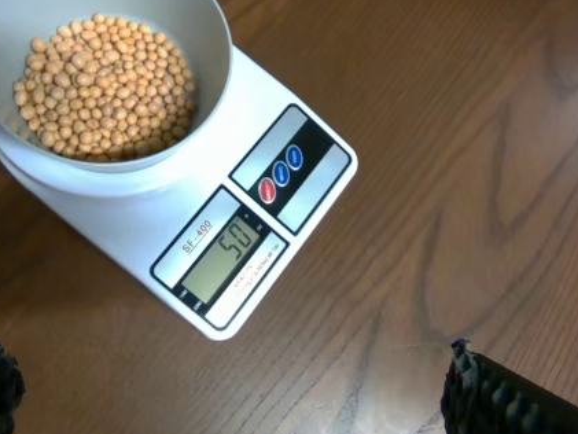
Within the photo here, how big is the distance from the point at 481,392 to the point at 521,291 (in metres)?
0.27

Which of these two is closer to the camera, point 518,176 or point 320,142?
point 320,142

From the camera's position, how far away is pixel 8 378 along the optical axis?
0.289 ft

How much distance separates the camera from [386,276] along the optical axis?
0.30 m

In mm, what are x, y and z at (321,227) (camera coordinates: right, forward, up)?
(21, 300, -7)

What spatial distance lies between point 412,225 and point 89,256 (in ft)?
0.70

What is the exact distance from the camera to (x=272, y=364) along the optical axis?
0.885ft

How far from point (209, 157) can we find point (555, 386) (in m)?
0.28

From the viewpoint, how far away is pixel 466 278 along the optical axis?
32.2 cm

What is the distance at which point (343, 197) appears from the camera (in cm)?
31.0

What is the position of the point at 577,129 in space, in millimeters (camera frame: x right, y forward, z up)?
(228, 384, 70)

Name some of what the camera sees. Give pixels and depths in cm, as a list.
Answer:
- white scale [124,225]: 24.3 cm
- white bowl [206,19]: 23.0 cm

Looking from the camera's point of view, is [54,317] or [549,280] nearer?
[54,317]

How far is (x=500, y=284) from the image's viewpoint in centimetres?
32.9

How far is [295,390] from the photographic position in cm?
27.0

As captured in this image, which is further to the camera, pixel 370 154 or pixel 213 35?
pixel 370 154

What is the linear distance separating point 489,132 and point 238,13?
20.9 centimetres

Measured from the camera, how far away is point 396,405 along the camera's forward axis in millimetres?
286
